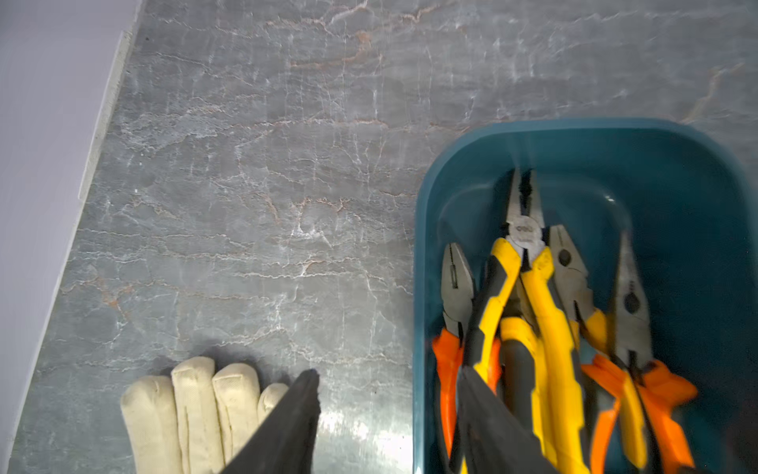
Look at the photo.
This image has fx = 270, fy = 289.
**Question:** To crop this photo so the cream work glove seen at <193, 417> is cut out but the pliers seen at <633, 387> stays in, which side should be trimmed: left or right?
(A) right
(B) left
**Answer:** B

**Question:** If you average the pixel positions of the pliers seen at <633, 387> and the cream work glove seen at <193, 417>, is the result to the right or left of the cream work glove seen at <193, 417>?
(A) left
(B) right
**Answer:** B

